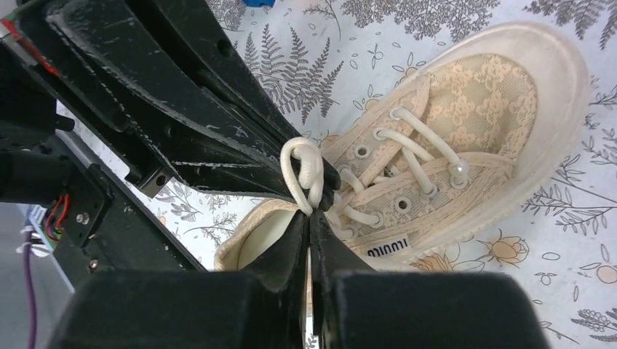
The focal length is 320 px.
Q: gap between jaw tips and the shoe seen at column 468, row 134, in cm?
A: The straight-line distance between the gripper tips and the shoe seen at column 468, row 134 is 10.6 cm.
